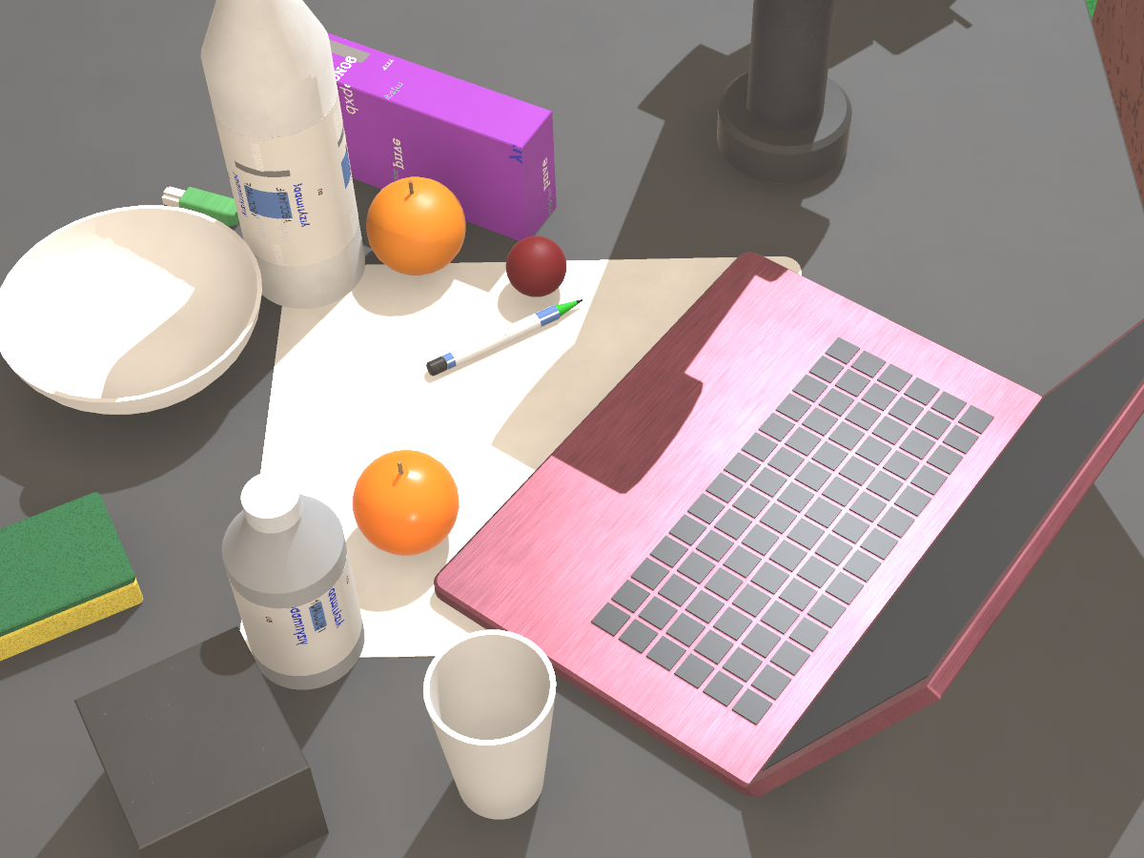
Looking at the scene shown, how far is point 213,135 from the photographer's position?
4.237 feet

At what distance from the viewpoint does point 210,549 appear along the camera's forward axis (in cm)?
106.5

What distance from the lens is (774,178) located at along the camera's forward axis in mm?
1238

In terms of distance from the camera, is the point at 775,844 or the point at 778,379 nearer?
the point at 775,844

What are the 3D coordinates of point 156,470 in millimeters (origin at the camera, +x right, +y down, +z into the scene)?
(-255, 25, 1103)

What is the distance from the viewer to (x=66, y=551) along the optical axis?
103.2cm

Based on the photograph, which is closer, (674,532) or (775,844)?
(775,844)

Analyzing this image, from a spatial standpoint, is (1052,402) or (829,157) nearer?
(1052,402)

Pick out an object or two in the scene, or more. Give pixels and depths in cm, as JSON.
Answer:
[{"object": "bowl", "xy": [130, 309], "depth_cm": 118.1}, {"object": "ball", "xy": [536, 266], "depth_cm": 115.4}]

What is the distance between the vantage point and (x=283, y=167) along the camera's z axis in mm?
1085

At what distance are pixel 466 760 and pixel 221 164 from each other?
0.555 m

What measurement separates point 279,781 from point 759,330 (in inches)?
17.28

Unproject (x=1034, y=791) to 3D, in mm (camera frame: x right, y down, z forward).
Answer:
(246, 193, 954)

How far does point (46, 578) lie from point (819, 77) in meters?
0.592

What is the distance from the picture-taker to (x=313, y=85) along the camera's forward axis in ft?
3.452

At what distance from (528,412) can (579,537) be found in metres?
0.110

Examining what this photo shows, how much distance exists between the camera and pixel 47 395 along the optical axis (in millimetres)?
1085

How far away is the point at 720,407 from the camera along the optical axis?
3.630ft
